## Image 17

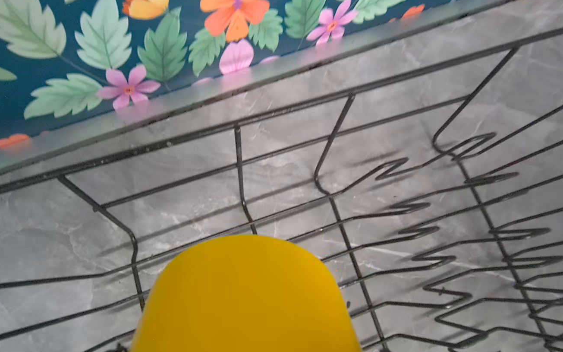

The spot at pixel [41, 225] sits twenty-five centimetres from the camera.
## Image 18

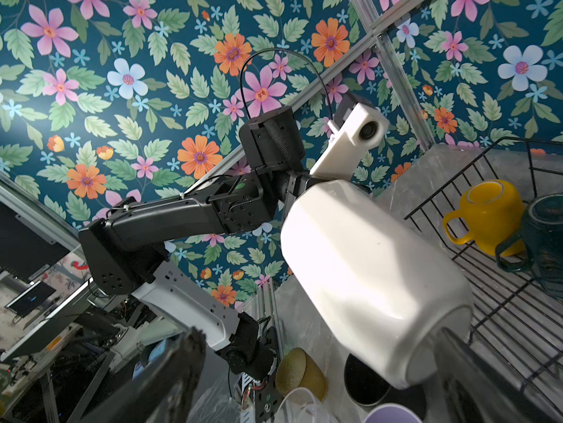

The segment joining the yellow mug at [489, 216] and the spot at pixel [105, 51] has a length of ninety centimetres.
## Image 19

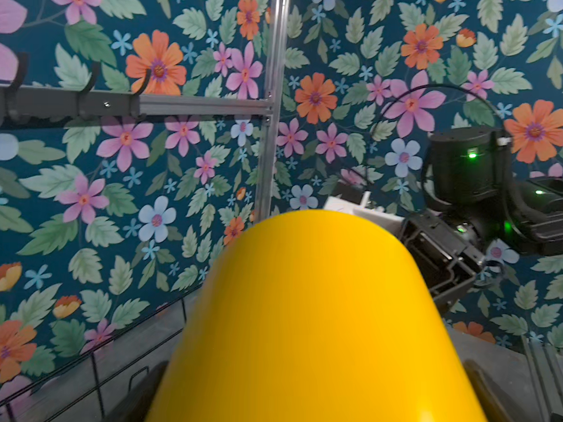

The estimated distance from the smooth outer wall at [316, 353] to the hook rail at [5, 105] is forty-seven centimetres.
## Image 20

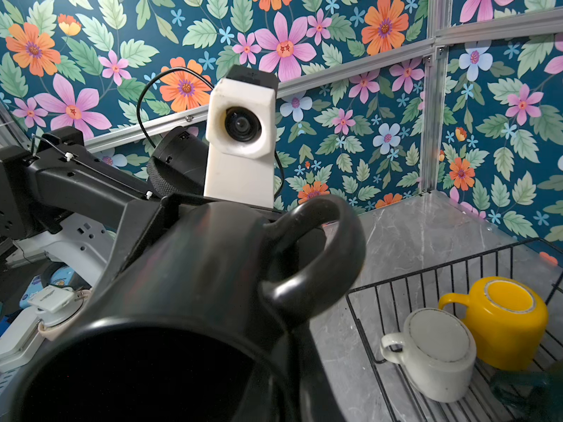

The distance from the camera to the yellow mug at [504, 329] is thirty centimetres.
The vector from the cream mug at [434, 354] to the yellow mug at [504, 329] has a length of ten centimetres.
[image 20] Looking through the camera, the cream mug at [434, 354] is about thirty centimetres away.
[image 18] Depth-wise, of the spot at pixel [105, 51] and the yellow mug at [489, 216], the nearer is the yellow mug at [489, 216].
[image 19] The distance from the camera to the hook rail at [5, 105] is forty centimetres.
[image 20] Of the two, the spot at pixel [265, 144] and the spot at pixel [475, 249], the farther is the spot at pixel [475, 249].
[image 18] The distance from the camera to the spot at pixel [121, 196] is seventy-five centimetres.
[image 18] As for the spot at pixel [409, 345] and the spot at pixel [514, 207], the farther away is the spot at pixel [514, 207].
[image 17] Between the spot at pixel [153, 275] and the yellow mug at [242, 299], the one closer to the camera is the yellow mug at [242, 299].
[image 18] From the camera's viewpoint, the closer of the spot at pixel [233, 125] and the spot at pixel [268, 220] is the spot at pixel [268, 220].
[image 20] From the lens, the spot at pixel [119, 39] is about fifty-one centimetres away.
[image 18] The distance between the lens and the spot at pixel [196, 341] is nine centimetres.
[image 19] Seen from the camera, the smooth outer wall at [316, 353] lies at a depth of six centimetres.
